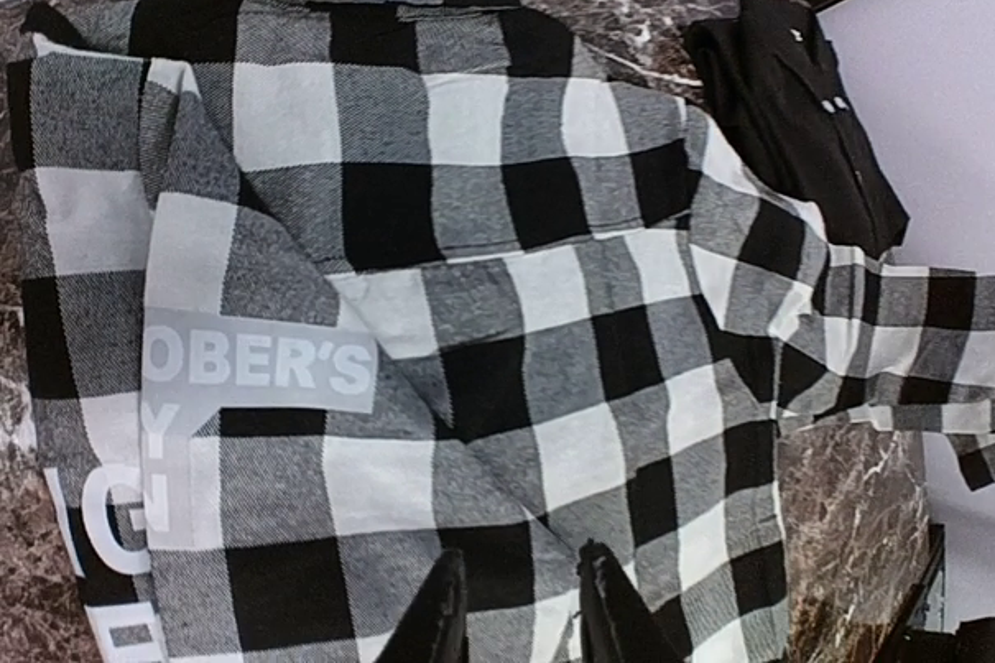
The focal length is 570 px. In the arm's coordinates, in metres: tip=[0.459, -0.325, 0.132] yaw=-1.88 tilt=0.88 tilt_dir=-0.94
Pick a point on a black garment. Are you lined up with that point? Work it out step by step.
Black garment: pixel (777, 96)
Going straight down, the gripper lands at: (351, 498)
Gap right in the image ≈ 0.262 m
Gap up in the image ≈ 0.227 m
Image right, in the arm's axes = (cos(yaw), sin(yaw)) = (cos(-1.88), sin(-1.88)) = (-0.304, -0.953)
Image up, in the arm's axes = (-sin(yaw), cos(yaw)) = (0.953, -0.304)
Move = gap right × image right + gap up × image up = 0.262 × (-0.304, -0.953) + 0.227 × (0.953, -0.304) = (0.137, -0.319) m
Target = tip + move = (0.459, -0.325) + (0.137, -0.319) = (0.596, -0.644) m
Length of the move = √(0.137² + (-0.319)²) = 0.347 m
Lined up (within 0.02 m)? 0.347 ≥ 0.02, so no
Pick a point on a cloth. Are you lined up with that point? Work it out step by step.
Cloth: pixel (392, 288)
Going straight down, the gripper lands at: (351, 498)
Gap right in the image ≈ 0.015 m
Gap up in the image ≈ 0.074 m
Image right, in the arm's axes = (cos(yaw), sin(yaw)) = (cos(-1.88), sin(-1.88)) = (-0.304, -0.953)
Image up, in the arm's axes = (-sin(yaw), cos(yaw)) = (0.953, -0.304)
Move = gap right × image right + gap up × image up = 0.015 × (-0.304, -0.953) + 0.074 × (0.953, -0.304) = (0.066, -0.037) m
Target = tip + move = (0.459, -0.325) + (0.066, -0.037) = (0.525, -0.362) m
Length of the move = √(0.066² + (-0.037)²) = 0.076 m
Lined up (within 0.02 m)? 0.076 ≥ 0.02, so no
